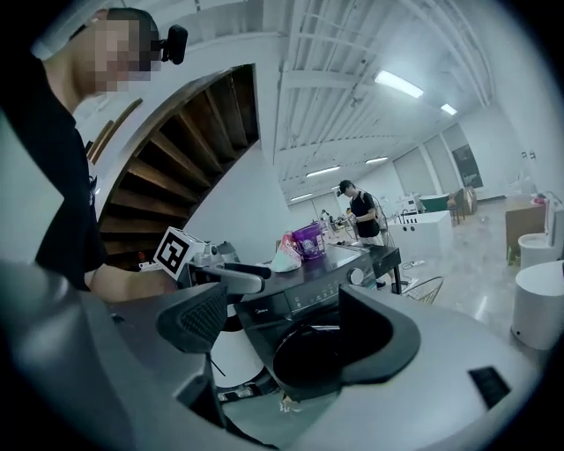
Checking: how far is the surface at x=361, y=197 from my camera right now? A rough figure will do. 160 cm.
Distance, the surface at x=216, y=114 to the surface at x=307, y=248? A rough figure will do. 137 cm.
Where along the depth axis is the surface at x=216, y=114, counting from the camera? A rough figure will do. 94 cm.
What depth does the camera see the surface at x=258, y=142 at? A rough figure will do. 187 cm.
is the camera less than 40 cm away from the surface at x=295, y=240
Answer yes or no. No.
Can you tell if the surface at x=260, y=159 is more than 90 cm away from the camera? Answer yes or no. Yes.
